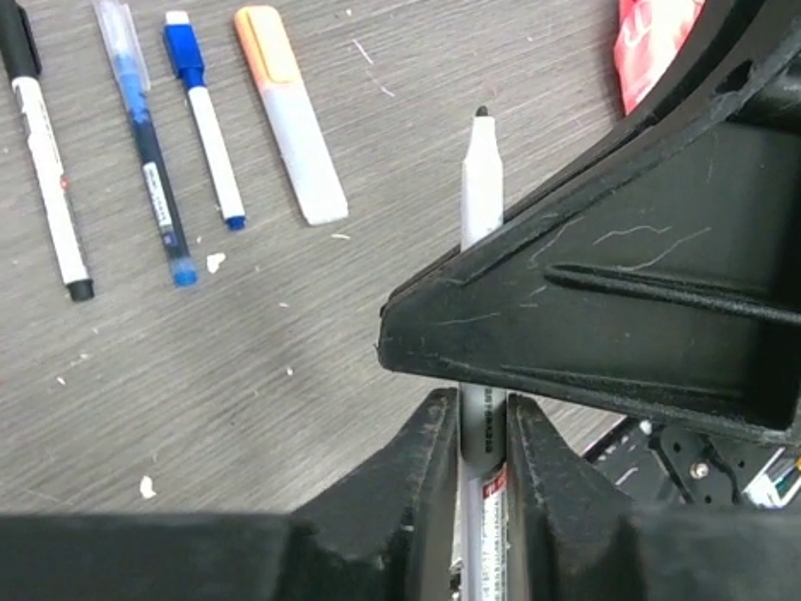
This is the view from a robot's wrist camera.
**Based on this wrist cam shot, is the white pen at <182, 40> left of where the TCP is now?**
yes

**Along the approach axis only, how far from the fingertips to the white pen at <182, 40>? Round it. Say it as you would aloud.**
twenty-three centimetres

